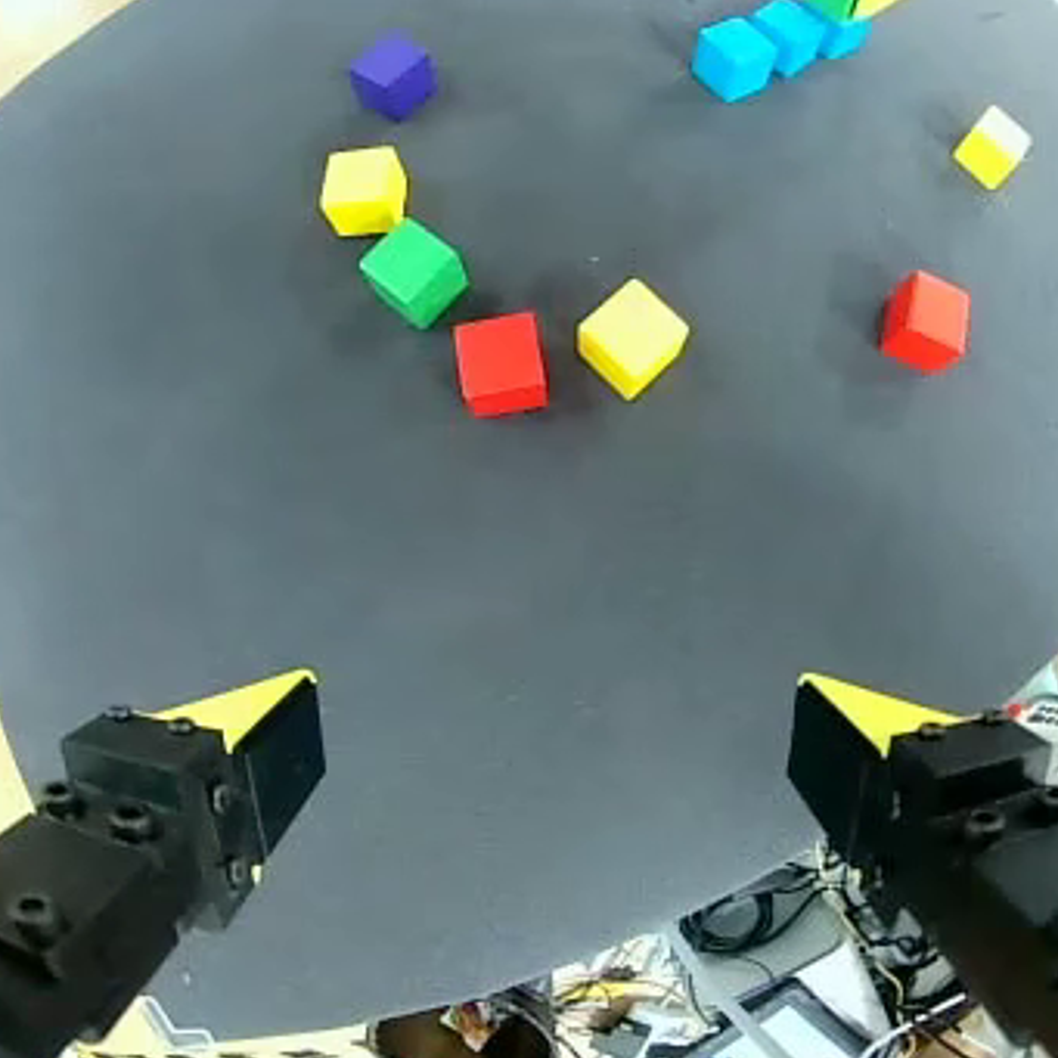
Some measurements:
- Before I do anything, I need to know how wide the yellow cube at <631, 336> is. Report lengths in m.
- 0.036 meters
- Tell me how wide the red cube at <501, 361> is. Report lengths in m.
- 0.030 meters
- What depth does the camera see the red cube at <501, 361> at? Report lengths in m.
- 0.240 meters
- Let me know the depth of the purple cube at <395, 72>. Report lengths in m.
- 0.276 meters
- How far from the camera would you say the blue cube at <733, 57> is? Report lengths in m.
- 0.273 meters
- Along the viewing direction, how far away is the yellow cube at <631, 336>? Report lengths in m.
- 0.240 meters
